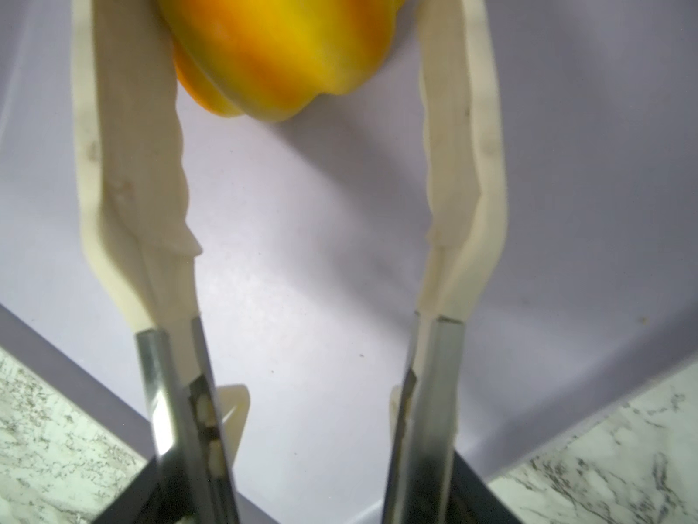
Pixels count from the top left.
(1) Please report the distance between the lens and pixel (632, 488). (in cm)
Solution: 15.9 cm
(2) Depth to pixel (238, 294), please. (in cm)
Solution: 13.0 cm
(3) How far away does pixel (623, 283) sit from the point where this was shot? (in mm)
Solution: 123 mm
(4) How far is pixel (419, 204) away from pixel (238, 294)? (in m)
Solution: 0.086 m
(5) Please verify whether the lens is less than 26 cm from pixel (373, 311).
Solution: yes
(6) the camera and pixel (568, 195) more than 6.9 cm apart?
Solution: yes
